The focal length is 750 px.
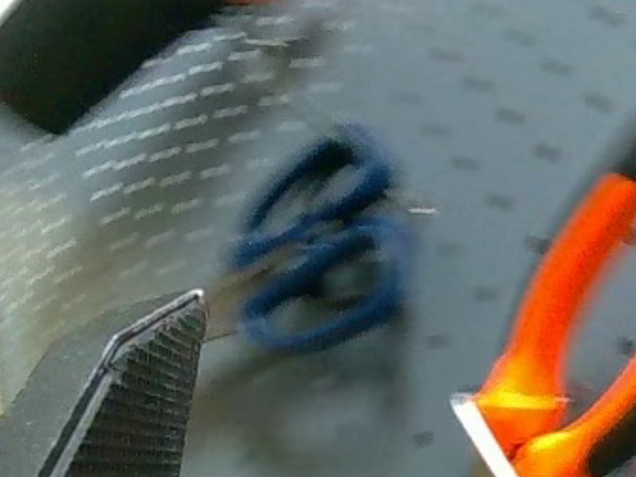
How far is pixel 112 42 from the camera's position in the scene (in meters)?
0.362

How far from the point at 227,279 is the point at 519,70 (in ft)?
0.454

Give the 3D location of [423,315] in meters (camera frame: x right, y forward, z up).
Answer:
(0.038, 0.267, -0.028)

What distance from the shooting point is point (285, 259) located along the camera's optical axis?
0.276 meters

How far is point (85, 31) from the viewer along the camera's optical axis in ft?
1.186

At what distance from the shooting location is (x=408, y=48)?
0.330 m

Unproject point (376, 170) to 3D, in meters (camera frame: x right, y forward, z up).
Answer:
(0.021, 0.263, 0.024)

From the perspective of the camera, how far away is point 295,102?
37.4 cm

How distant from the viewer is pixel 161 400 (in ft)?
0.283

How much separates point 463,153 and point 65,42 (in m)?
0.202

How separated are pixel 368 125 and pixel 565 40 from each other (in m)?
0.094

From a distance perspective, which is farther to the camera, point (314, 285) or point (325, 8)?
point (325, 8)

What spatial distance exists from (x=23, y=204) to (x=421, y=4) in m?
0.359

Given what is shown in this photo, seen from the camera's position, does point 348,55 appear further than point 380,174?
Yes

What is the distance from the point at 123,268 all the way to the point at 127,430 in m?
0.372

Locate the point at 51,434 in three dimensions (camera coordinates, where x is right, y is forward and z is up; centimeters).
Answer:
(-2.3, 6.7, -1.7)

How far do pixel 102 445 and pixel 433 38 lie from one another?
280mm

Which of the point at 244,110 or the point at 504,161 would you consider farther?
the point at 244,110

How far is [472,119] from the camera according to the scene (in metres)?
0.287

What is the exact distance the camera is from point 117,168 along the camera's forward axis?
1.565 feet

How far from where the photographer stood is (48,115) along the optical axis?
1.258 feet
